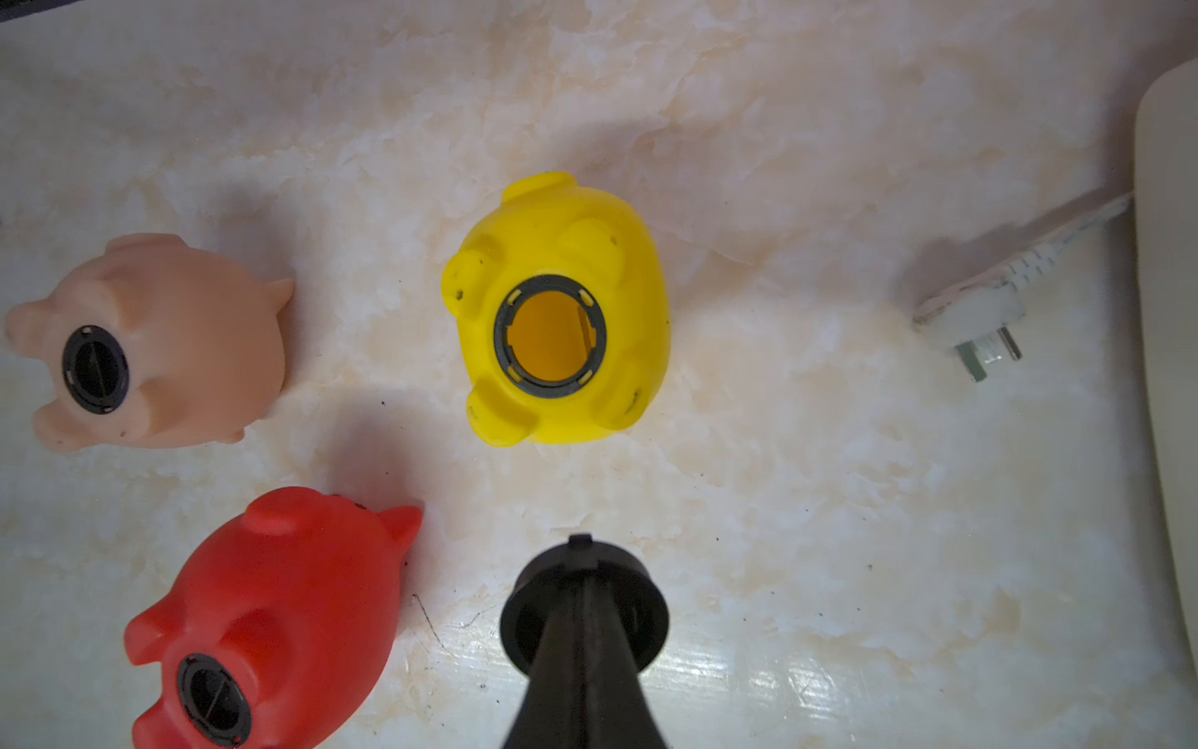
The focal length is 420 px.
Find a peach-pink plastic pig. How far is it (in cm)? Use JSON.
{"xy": [189, 337], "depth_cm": 22.7}
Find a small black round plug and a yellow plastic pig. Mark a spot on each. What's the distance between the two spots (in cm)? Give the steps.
Small black round plug: pixel (528, 621), depth ≈ 9.5 cm
Yellow plastic pig: pixel (636, 306), depth ≈ 16.8 cm
Offset in the image plane ≈ 8.3 cm
Depth offset = 16.8 − 9.5 = 7.3 cm
Distance = √(offset in the image plane² + depth offset²) = √(8.3² + 7.3²) = 11.1 cm
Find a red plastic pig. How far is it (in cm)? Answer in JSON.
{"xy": [291, 585], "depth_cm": 19.2}
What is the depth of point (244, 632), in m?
0.177
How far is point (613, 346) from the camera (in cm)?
16.7
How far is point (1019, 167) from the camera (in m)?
0.221
